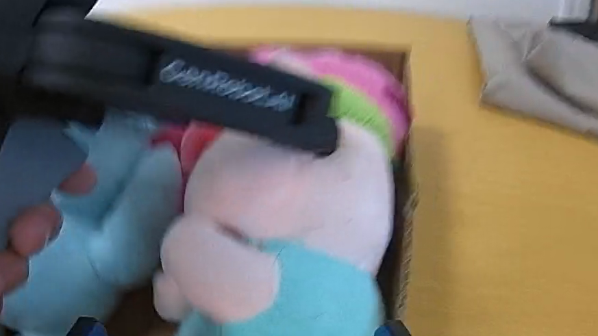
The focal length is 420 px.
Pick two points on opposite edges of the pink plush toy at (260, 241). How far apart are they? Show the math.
Physical size: about 8.8 cm
Endpoints: (168, 230), (382, 256)
Apparent size = sqrt((382 - 168)^2 + (256 - 230)^2) = 216 px
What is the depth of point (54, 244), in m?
0.22
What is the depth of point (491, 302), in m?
0.24
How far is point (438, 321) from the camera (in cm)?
24.3
